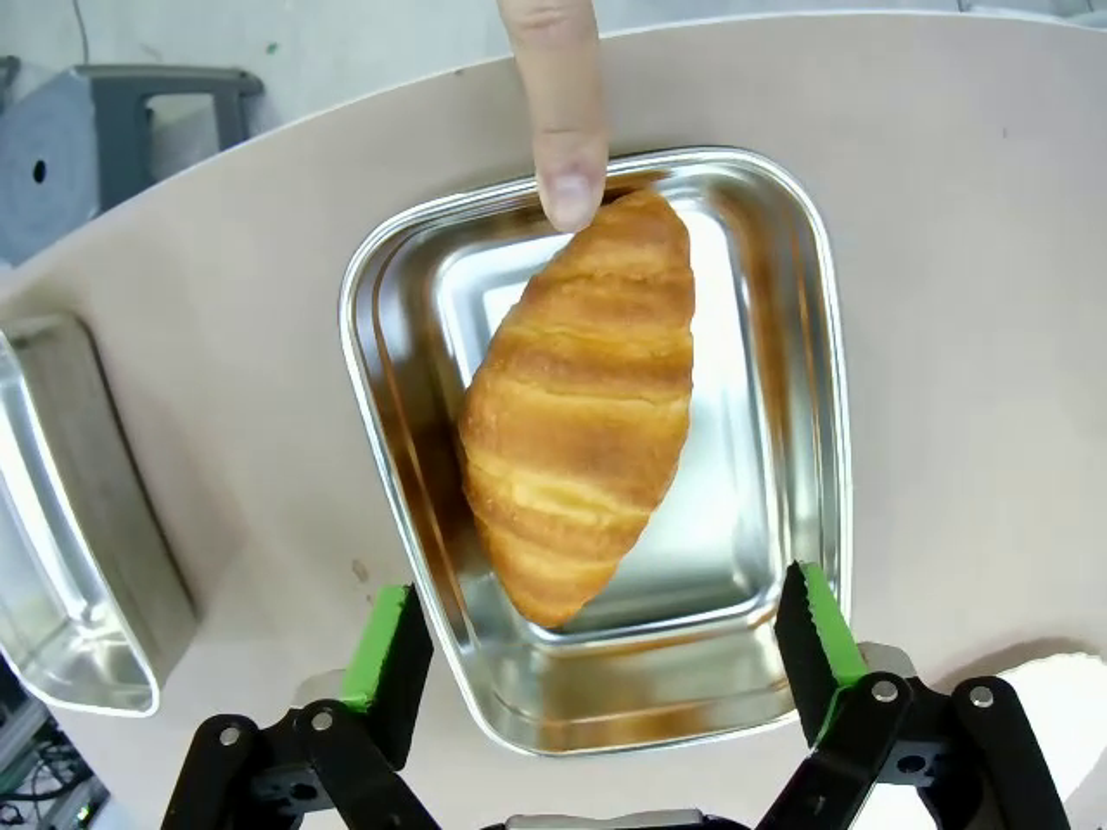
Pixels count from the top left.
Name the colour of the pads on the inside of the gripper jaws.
The pads on the gripper jaws are green and black.
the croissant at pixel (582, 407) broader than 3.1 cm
yes
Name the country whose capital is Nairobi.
Kenya
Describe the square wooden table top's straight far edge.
The far edge is curved, not straight.
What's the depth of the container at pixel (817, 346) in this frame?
16.2 cm from the camera.
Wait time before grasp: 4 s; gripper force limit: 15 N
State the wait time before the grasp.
The wait time before the grasp is 4 s.
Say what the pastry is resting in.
The pastry is resting in a shiny metal tray.
